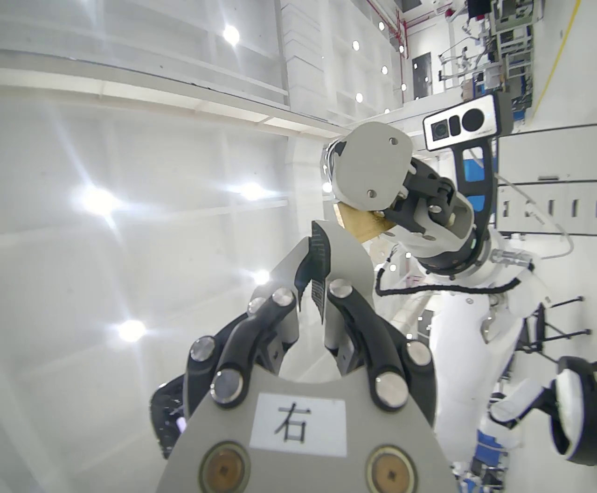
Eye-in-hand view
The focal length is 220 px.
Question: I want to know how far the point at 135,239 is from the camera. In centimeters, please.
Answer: Approx. 216.4 centimeters.

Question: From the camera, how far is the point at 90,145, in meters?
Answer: Approx. 1.873 meters.

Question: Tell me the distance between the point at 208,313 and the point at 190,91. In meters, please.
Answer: Approx. 2.461 meters.

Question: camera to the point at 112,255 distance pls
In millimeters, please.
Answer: Approx. 2028 millimeters.

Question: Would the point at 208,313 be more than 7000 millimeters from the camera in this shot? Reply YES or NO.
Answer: NO.

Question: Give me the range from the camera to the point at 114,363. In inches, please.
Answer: Approx. 79.6 inches.

